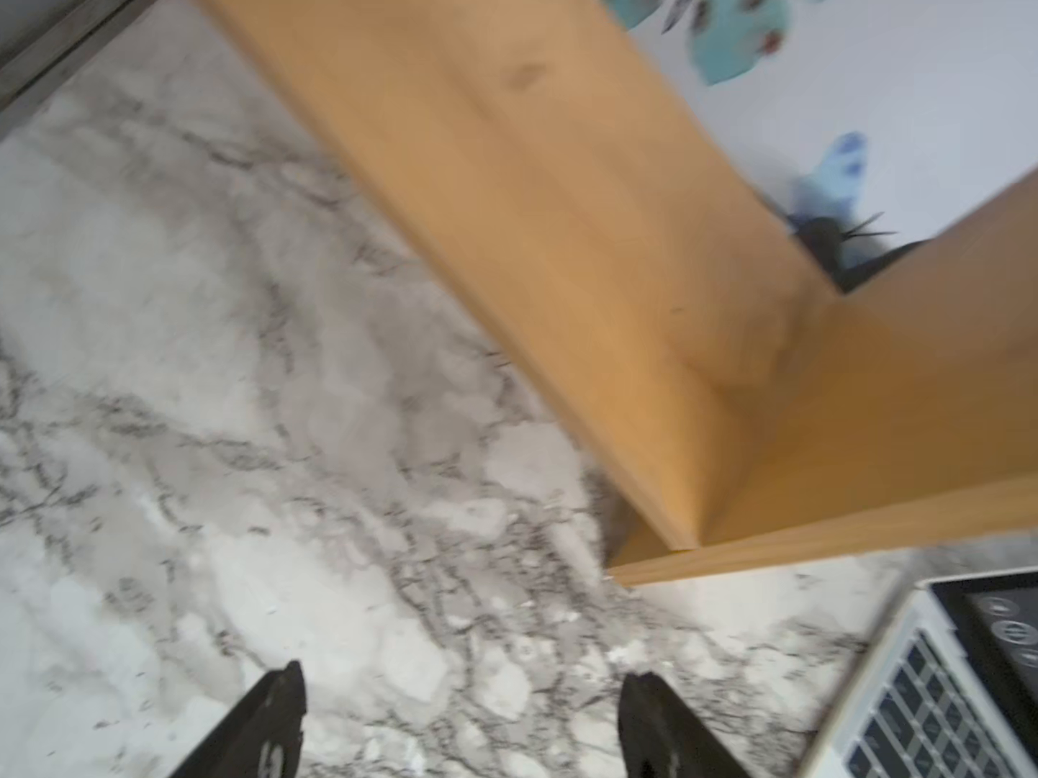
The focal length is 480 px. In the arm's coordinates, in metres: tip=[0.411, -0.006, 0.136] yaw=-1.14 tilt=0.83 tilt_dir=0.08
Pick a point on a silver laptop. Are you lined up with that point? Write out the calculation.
Silver laptop: pixel (979, 741)
Spot straight below the gripper: (359, 632)
Gap right in the image ≈ 0.381 m
Gap up in the image ≈ -0.072 m
Image right, in the arm's axes = (cos(yaw), sin(yaw)) = (cos(-1.14), sin(-1.14)) = (0.418, -0.909)
Image up, in the arm's axes = (-sin(yaw), cos(yaw)) = (0.909, 0.418)
Move = gap right × image right + gap up × image up = 0.381 × (0.418, -0.909) + (-0.072) × (0.909, 0.418) = (0.094, -0.376) m
Goal = tip + move = (0.411, -0.006) + (0.094, -0.376) = (0.505, -0.382) m
Length of the move = √(0.094² + (-0.376)²) = 0.388 m
Lined up (within 0.02 m)? 0.388 ≥ 0.02, so no
